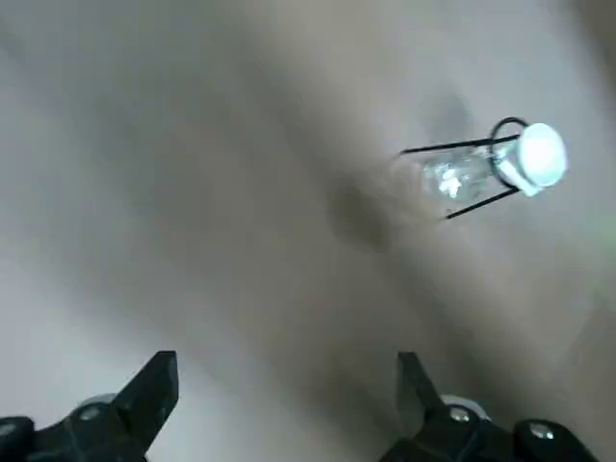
1. I want the one farther from the camera, the spot at pixel (157, 358) or the spot at pixel (181, 48). Tell me briefly.
The more distant is the spot at pixel (181, 48).
2. I want the one farther from the camera, the spot at pixel (591, 201) or the spot at pixel (8, 173). Tell me briefly.
The more distant is the spot at pixel (591, 201).
3. I want the one farther from the camera, the spot at pixel (514, 374) or the spot at pixel (47, 411). Tell me briefly.
The more distant is the spot at pixel (514, 374).
4. How far into the scene is the spot at pixel (233, 193), counting from the camera (m)? Tell me briefly.
I'd say 0.415 m.
